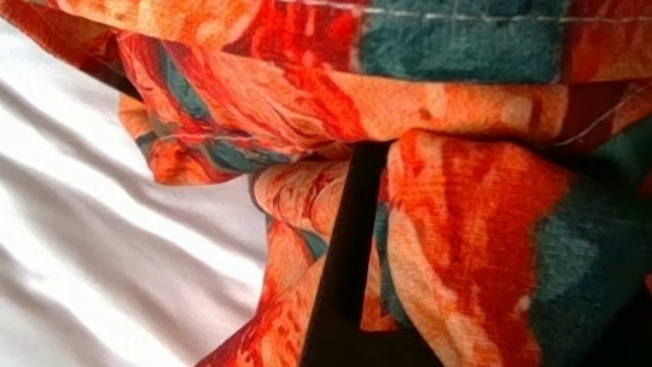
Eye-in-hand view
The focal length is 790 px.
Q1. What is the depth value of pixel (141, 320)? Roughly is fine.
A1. 36 cm, roughly.

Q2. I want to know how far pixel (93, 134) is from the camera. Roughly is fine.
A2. Depth: 41 cm.

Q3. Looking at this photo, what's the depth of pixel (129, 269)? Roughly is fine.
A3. I'd say 38 cm.

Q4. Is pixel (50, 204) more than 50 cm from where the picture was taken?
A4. No

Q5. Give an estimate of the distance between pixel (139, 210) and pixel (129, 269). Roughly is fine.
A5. I'd say 3 cm.

